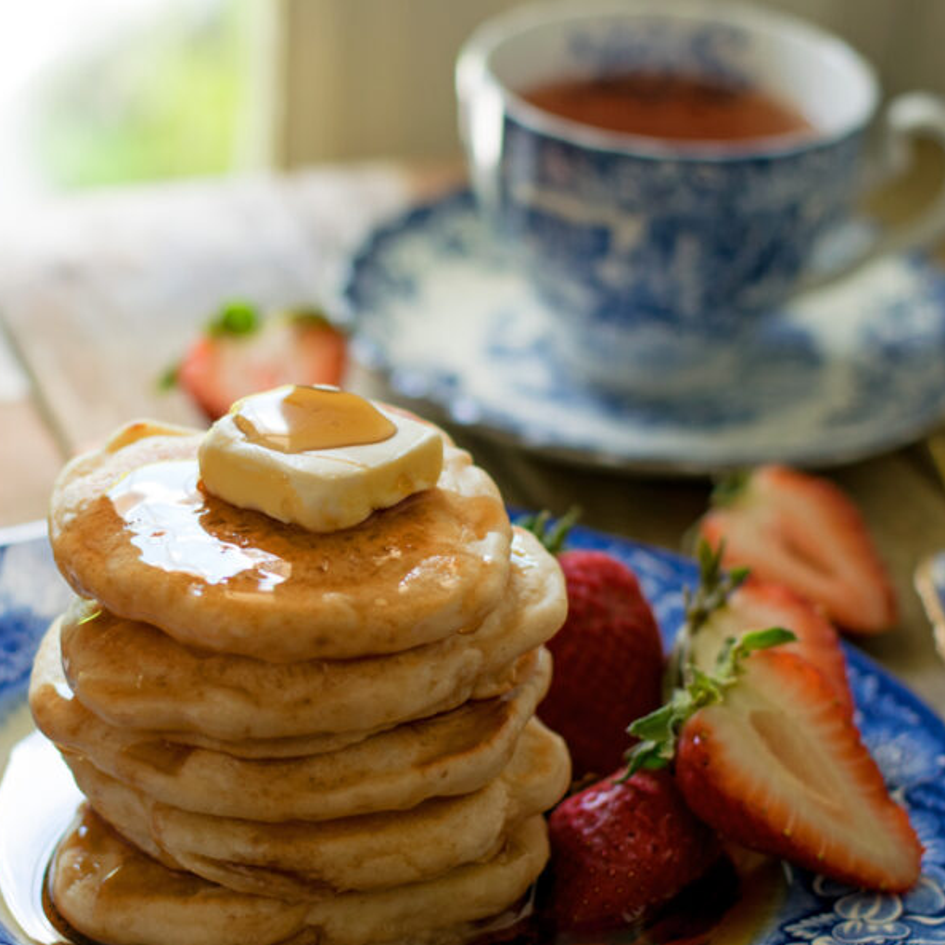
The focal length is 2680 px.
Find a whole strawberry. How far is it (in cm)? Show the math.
Location: (601, 655)
Endpoints: (569, 521), (604, 773)
Size in pixels = sqrt((604 - 569)**2 + (773 - 521)**2) = 254 px
Actual size ~ 4.5 cm
Depth = focal length * actual size / size in pixels = 2680 * 4.5 / 254 = 47.5 cm
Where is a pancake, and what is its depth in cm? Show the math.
Location: (295, 780)
Endpoints: (35, 721), (505, 759)
Size in pixels = sqrt((505 - 35)**2 + (759 - 721)**2) = 472 px
Actual size ~ 7.2 cm
Depth = focal length * actual size / size in pixels = 2680 * 7.2 / 472 = 40.9 cm
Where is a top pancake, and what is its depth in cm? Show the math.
Location: (274, 561)
Endpoints: (50, 529), (507, 582)
Size in pixels = sqrt((507 - 50)**2 + (582 - 529)**2) = 460 px
Actual size ~ 7.0 cm
Depth = focal length * actual size / size in pixels = 2680 * 7.0 / 460 = 40.8 cm
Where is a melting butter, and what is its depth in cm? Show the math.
Location: (317, 458)
Endpoints: (199, 454), (442, 461)
Size in pixels = sqrt((442 - 199)**2 + (461 - 454)**2) = 243 px
Actual size ~ 3.7 cm
Depth = focal length * actual size / size in pixels = 2680 * 3.7 / 243 = 40.8 cm
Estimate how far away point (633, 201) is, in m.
0.584
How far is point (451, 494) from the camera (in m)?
0.427
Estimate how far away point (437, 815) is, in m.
0.419
